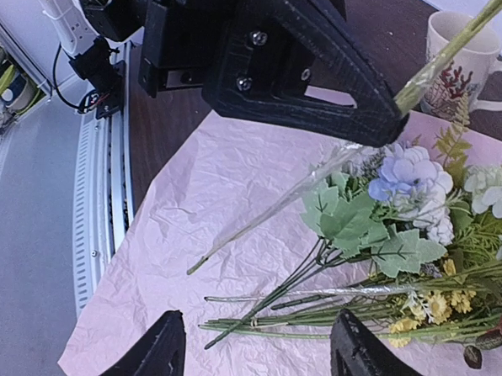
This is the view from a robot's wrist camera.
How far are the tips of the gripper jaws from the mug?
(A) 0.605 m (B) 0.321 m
(B)
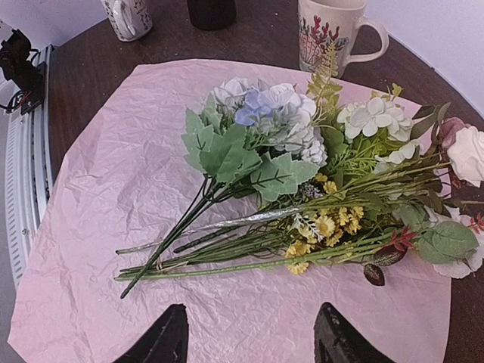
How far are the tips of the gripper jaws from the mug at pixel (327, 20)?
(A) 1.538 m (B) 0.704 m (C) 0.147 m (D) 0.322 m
(D)
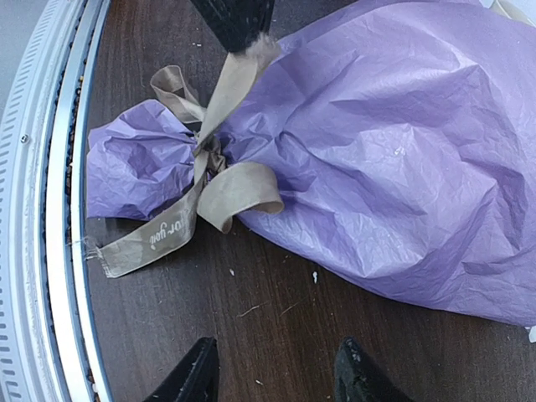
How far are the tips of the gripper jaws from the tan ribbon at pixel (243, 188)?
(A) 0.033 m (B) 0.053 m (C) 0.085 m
(C)
